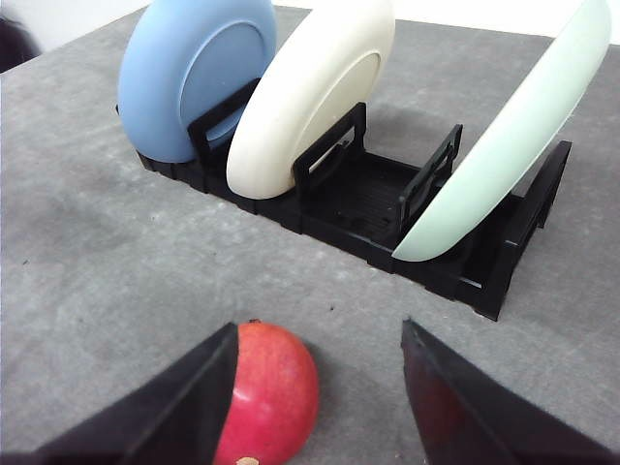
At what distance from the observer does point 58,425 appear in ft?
0.97

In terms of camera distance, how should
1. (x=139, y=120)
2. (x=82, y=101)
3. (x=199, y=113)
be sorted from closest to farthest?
(x=139, y=120)
(x=199, y=113)
(x=82, y=101)

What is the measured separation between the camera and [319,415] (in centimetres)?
28.2

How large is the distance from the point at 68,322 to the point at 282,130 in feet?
0.78

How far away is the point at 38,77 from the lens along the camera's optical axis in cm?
73.0

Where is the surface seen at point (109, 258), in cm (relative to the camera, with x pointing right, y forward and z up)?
(-19.2, 40.6, -2.5)

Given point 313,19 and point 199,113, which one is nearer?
point 313,19

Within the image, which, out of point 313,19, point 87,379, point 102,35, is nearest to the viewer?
point 313,19

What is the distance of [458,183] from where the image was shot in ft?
0.72

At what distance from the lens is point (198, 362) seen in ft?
0.33

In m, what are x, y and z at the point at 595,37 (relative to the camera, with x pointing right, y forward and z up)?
(0.132, 0.210, 0.093)

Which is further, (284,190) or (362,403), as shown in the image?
(284,190)

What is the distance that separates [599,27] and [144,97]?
1.015 feet

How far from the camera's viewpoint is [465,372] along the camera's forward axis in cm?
9.4

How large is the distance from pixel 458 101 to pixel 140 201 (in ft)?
1.25

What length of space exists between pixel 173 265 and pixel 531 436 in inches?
14.08

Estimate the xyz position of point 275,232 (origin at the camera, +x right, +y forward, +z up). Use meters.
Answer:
(-0.040, 0.406, -0.001)

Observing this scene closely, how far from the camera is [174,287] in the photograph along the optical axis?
37.2 centimetres

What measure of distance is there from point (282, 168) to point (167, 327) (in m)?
0.15

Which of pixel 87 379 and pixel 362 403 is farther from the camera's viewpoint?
pixel 87 379

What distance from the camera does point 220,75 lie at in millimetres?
406

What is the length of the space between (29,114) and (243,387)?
2.004ft

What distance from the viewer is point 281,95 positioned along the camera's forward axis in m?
0.28
